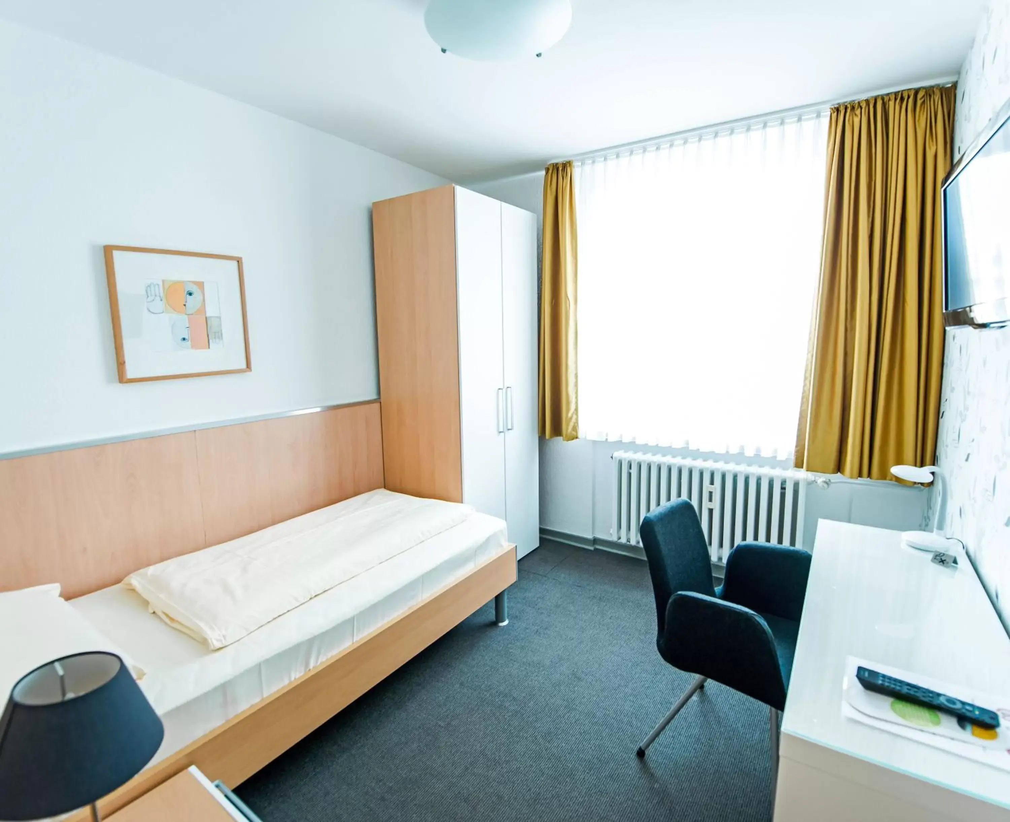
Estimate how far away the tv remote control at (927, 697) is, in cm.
109.1
